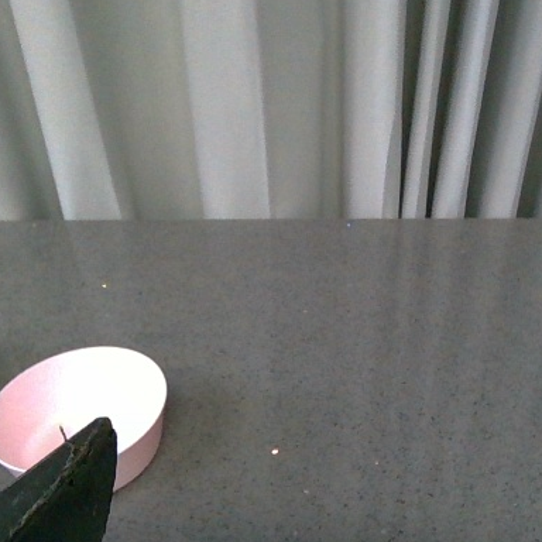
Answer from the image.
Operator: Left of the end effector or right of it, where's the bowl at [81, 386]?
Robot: My answer: left.
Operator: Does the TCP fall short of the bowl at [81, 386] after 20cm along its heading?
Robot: Yes
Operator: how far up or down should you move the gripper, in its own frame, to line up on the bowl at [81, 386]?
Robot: Move 19.6cm down.
